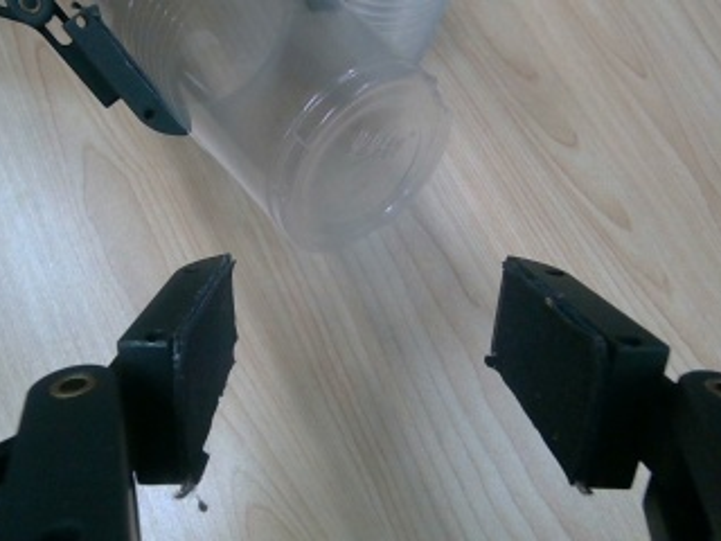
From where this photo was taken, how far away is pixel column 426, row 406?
8.7 in
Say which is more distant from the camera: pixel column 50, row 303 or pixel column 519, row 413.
pixel column 519, row 413
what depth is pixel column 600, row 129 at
10.7 in
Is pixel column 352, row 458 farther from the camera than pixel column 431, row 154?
yes
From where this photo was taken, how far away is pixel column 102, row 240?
8.1 in
